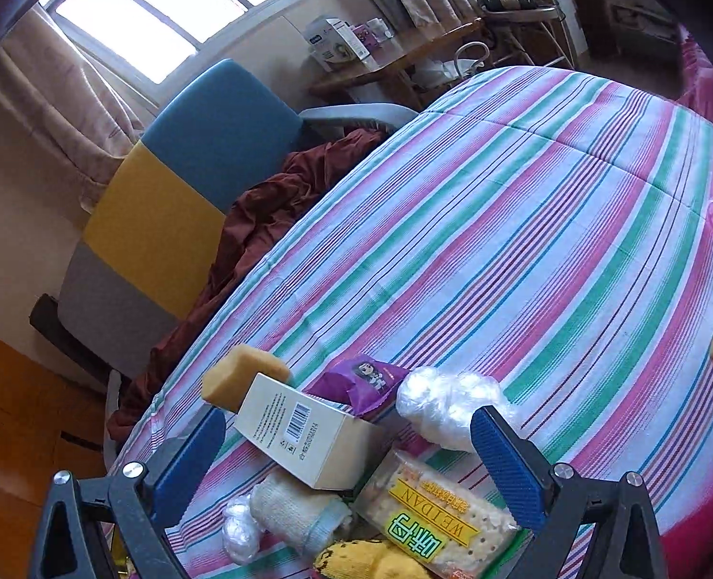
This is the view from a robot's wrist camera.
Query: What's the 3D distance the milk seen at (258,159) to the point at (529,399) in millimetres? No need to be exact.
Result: Not in view.
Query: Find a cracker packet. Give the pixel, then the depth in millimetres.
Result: (438,517), 119 mm
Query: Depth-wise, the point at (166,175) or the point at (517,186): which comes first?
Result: The point at (517,186).
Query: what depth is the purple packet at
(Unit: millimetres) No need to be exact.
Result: ~178 mm.
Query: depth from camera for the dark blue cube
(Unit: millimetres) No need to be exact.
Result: Not visible.
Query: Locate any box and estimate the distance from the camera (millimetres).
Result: (301,431), 165 mm
